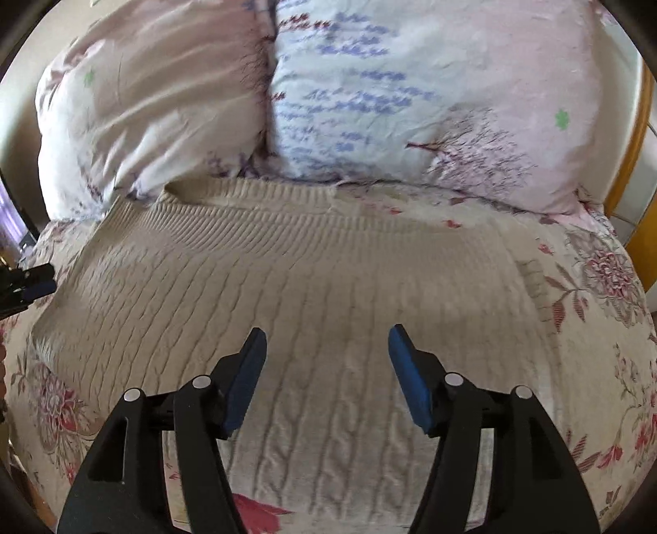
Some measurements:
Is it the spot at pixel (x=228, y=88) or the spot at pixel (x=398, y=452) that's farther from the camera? The spot at pixel (x=228, y=88).
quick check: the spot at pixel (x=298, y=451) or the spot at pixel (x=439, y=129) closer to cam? The spot at pixel (x=298, y=451).
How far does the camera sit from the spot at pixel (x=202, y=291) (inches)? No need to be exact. 7 inches.
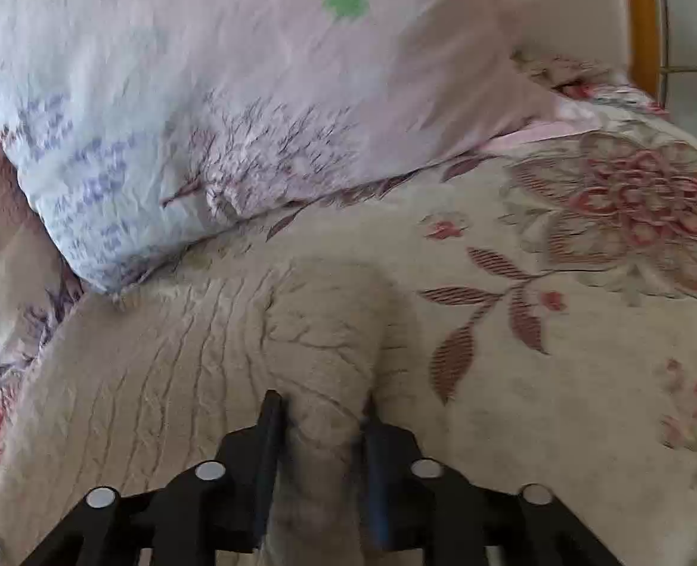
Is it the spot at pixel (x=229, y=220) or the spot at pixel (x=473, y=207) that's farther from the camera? The spot at pixel (x=229, y=220).
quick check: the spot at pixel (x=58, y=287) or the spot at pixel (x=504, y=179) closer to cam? The spot at pixel (x=504, y=179).
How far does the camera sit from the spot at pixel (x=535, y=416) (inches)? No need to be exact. 5 inches.
